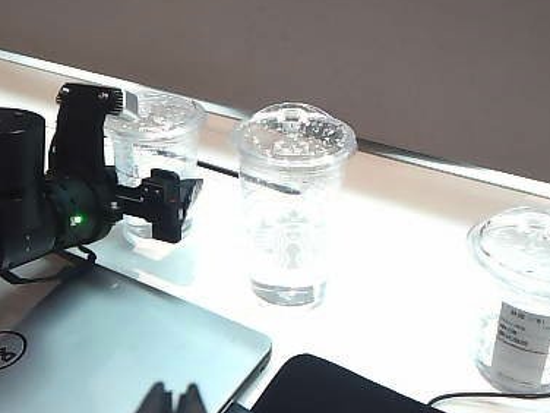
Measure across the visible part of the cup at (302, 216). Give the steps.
Actual size ≈ 16.5 cm
Opposite edges: (290, 102), (313, 304)
Apparent size = √((313 - 290)² + (304 - 102)²) = 203 px
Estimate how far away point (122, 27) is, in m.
0.950
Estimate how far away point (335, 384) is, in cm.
45.9
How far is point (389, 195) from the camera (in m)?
0.714
